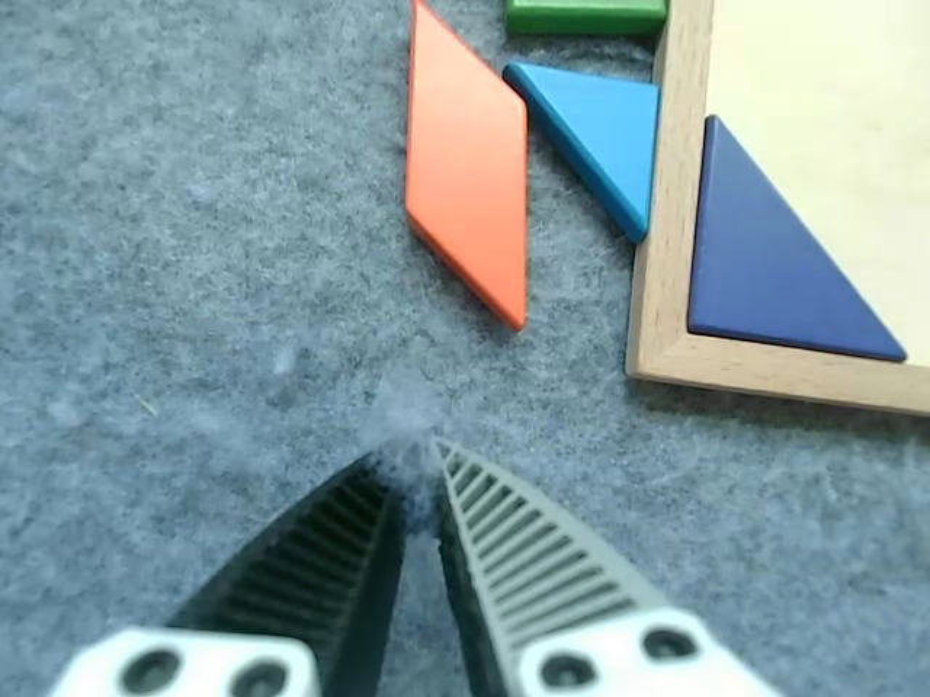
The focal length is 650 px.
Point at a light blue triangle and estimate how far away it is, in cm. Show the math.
Position in the image: (599, 119)
Endpoints: (567, 159), (654, 84)
Apparent size = sqrt((654 - 567)**2 + (159 - 84)**2) = 115 px
Physical size ~ 2.5 cm
Distance from the camera = focal length * physical size / apparent size = 650 * 2.5 / 115 = 14.1 cm
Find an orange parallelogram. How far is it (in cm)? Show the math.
Position in the image: (467, 119)
Endpoints: (407, 164), (526, 164)
Apparent size = 526 - 407 = 119 px
Physical size ~ 2.5 cm
Distance from the camera = focal length * physical size / apparent size = 650 * 2.5 / 119 = 13.7 cm
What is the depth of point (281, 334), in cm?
13.8
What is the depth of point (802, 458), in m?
0.139
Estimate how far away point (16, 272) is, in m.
0.138
